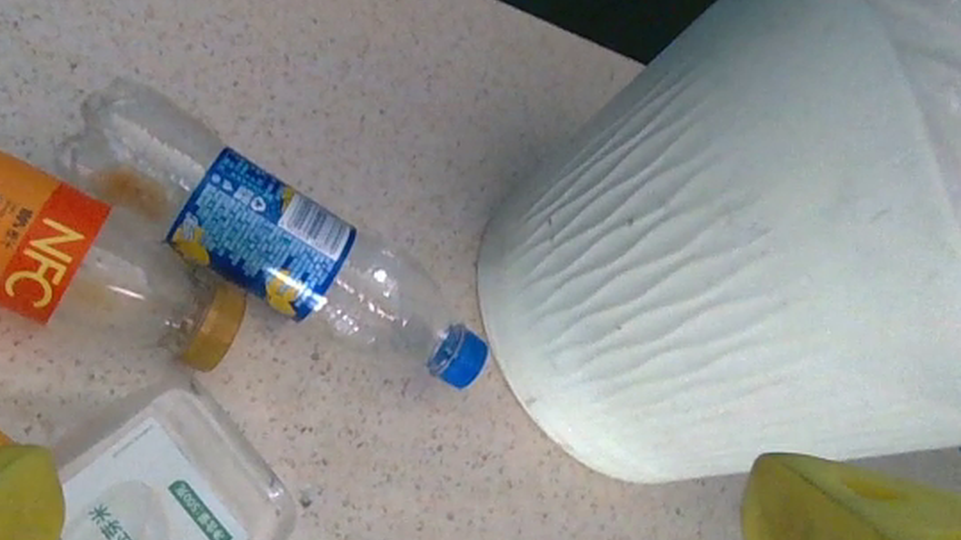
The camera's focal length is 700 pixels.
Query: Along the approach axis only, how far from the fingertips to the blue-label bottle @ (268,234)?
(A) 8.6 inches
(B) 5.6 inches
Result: A
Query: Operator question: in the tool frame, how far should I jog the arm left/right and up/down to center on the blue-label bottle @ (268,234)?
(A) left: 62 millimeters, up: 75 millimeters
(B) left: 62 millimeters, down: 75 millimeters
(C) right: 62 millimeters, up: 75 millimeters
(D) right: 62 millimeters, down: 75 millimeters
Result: B
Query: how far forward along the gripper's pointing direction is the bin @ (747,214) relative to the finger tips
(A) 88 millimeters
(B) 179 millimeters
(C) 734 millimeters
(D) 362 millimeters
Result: B
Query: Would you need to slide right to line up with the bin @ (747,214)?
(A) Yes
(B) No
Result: A
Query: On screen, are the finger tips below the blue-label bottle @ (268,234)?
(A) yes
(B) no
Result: A
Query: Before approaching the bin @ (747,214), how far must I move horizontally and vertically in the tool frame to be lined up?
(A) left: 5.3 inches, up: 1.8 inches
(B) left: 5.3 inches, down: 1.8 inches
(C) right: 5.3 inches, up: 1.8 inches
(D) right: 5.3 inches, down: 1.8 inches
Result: D
